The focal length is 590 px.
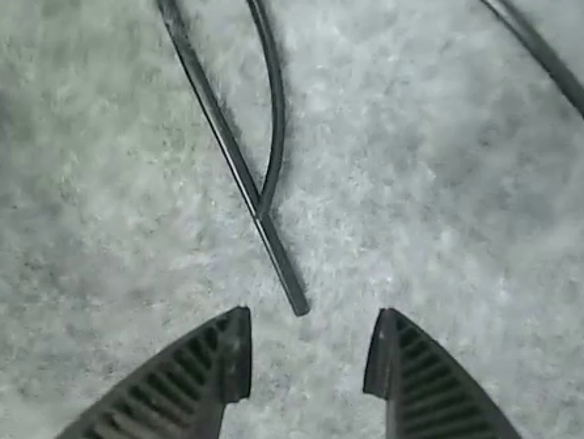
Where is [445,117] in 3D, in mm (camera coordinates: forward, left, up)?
(197, -51, 34)

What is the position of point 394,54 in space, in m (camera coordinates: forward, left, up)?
(0.195, -0.033, 0.054)

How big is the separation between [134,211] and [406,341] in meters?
0.123

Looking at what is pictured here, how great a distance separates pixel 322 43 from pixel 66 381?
0.487ft

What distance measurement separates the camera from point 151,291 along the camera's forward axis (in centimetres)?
21.0

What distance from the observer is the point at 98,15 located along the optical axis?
0.201 m

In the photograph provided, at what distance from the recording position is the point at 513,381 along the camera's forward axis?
0.212m

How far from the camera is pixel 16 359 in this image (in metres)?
0.213

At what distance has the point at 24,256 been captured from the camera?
209mm

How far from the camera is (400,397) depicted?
0.333ft

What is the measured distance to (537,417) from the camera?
0.214 m

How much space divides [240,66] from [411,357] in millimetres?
123

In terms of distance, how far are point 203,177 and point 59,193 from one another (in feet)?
0.168

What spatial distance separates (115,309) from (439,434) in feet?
0.480

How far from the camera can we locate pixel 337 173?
20.1 cm

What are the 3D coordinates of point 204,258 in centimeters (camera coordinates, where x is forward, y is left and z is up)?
(20.8, 3.1, -1.4)

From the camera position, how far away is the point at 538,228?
20.2 centimetres

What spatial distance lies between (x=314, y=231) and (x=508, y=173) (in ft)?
0.220
